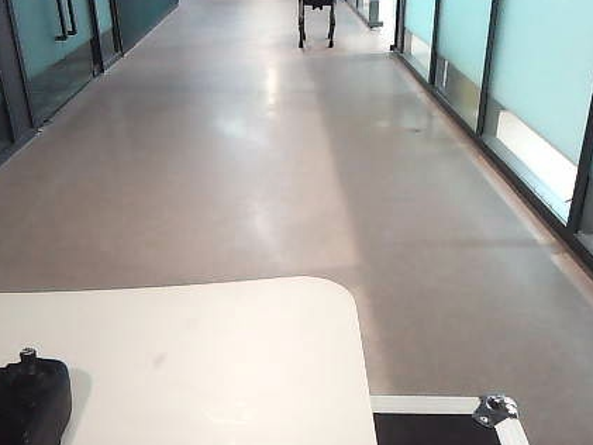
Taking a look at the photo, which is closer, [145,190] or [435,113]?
[145,190]

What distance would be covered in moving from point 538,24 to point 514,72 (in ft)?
0.876

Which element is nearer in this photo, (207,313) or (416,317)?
(207,313)

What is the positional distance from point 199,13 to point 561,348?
5632 millimetres

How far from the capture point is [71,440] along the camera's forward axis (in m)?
0.417

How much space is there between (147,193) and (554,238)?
157.9 cm

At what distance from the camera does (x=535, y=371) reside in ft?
5.186

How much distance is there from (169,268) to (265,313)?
1.568m

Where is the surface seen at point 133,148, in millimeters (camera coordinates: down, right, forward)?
(-366, -811, 3189)

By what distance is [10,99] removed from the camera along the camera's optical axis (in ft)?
10.268

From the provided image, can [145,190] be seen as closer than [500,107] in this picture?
Yes

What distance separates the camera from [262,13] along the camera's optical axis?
641.7cm

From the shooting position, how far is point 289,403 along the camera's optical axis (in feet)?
1.467

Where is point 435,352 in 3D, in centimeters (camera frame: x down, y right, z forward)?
(33.7, 36.0, 164.9)

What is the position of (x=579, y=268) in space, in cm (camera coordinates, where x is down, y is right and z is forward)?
(14.6, 89.6, 204.4)

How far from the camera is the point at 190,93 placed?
162.69 inches

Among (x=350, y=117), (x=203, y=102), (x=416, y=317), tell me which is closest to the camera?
(x=416, y=317)

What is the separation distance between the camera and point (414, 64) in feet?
15.115

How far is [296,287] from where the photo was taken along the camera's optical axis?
58.8cm

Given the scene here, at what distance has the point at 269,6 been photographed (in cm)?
673.7

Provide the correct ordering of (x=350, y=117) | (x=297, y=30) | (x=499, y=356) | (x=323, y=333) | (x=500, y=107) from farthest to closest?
(x=297, y=30) > (x=350, y=117) > (x=500, y=107) > (x=499, y=356) > (x=323, y=333)

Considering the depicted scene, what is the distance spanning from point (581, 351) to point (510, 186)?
3.743 feet

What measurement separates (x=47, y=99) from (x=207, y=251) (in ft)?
6.431
